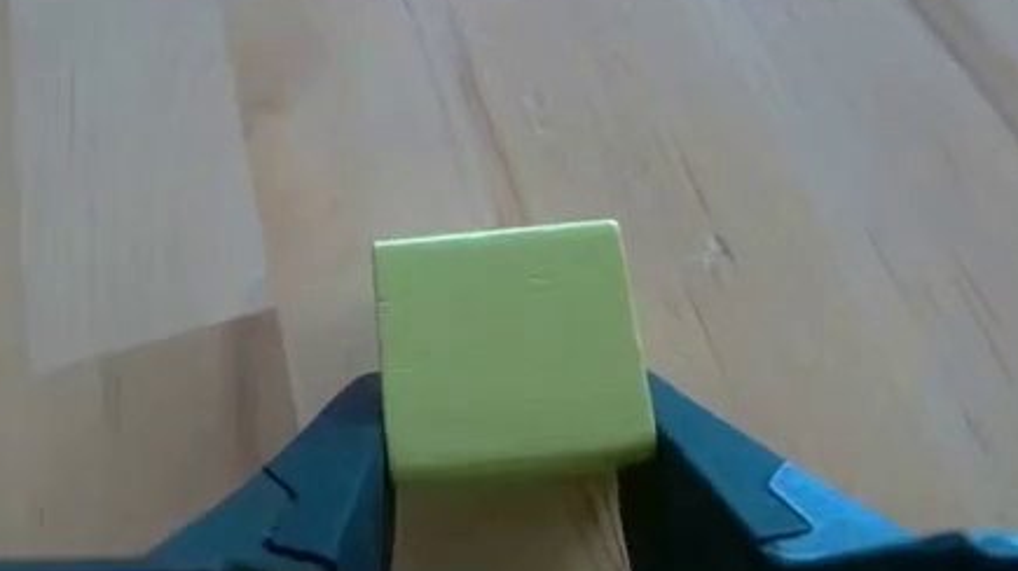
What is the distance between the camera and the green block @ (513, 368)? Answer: approximately 85 mm
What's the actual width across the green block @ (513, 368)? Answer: approximately 29 mm
